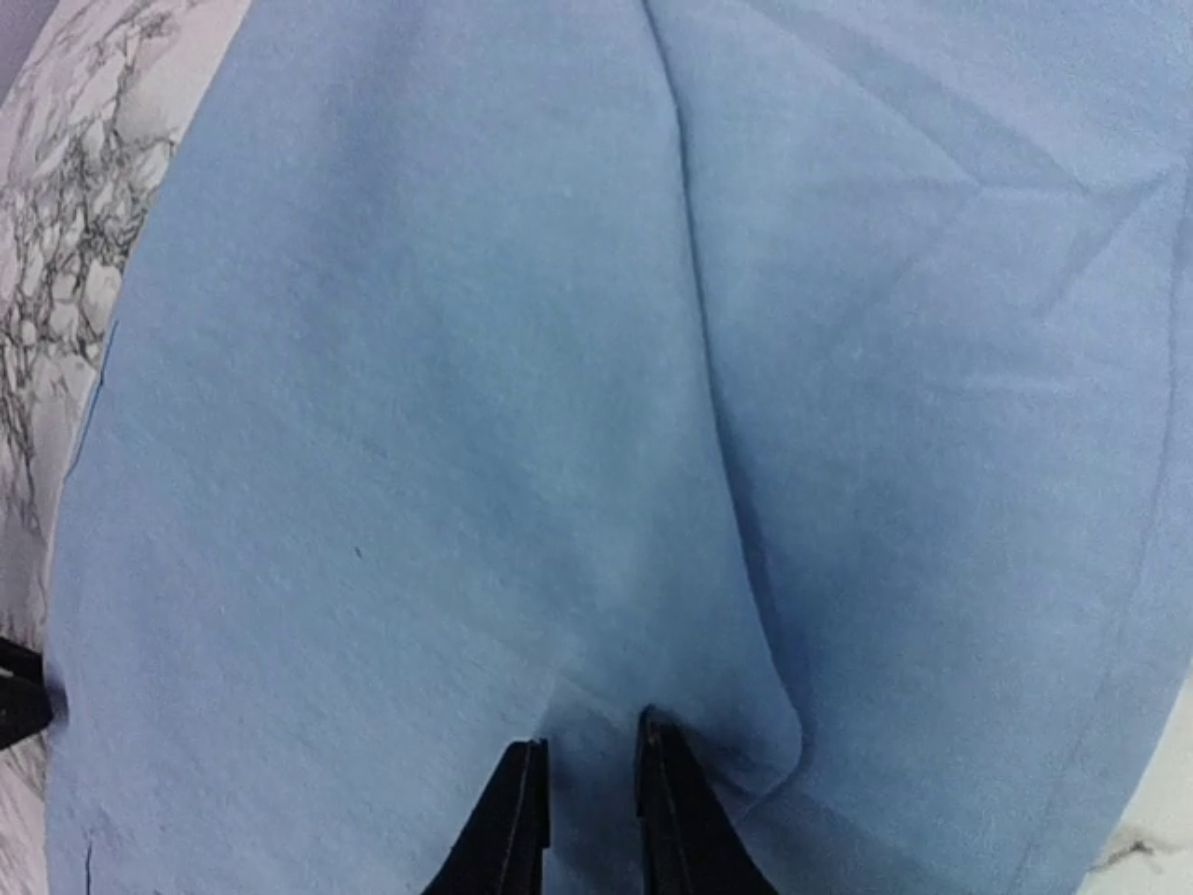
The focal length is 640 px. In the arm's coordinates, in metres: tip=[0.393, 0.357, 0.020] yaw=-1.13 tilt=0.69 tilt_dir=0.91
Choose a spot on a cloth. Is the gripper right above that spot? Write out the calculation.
Cloth: pixel (701, 358)
Spot straight below the gripper: (593, 763)
Error right in the image ≈ 0.018 m
Error up in the image ≈ 0.064 m
Image right, in the arm's axes = (cos(yaw), sin(yaw)) = (cos(-1.13), sin(-1.13)) = (0.427, -0.904)
Image up, in the arm's axes = (-sin(yaw), cos(yaw)) = (0.904, 0.427)
Move = error right × image right + error up × image up = 0.018 × (0.427, -0.904) + 0.064 × (0.904, 0.427) = (0.066, 0.011) m
Goal = tip + move = (0.393, 0.357) + (0.066, 0.011) = (0.459, 0.368) m
Length of the move = √(0.066² + 0.011²) = 0.067 m
Lined up (within 0.02 m)? 0.067 ≥ 0.02, so no
